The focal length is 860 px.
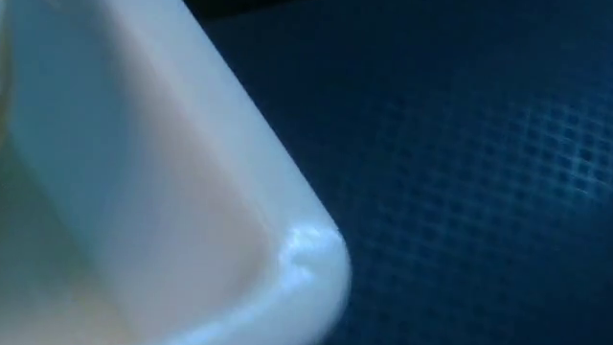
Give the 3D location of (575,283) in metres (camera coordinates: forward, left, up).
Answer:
(0.417, -0.133, -0.055)

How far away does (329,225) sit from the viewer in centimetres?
24.5

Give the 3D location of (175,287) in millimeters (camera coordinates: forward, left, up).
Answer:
(316, 47, -42)

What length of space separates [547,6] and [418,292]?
0.732 ft

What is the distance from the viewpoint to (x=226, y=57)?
452 mm

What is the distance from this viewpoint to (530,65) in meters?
0.493

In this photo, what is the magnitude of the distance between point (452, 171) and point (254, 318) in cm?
23.7

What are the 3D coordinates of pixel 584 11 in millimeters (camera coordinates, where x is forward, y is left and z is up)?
(529, -172, 100)

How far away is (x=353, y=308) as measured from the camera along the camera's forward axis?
0.388 meters

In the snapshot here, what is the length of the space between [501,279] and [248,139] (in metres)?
0.202

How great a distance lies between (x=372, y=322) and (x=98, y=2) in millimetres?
184

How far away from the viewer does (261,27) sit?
467 millimetres

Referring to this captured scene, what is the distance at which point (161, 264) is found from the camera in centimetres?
32.2

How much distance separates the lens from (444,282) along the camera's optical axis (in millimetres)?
404

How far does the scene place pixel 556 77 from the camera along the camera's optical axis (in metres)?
0.493

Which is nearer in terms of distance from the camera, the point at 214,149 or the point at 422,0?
the point at 214,149

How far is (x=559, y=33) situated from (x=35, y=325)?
33.5cm

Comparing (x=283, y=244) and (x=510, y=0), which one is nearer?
(x=283, y=244)

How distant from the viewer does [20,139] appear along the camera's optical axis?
0.394 meters

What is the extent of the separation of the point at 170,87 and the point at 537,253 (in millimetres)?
231
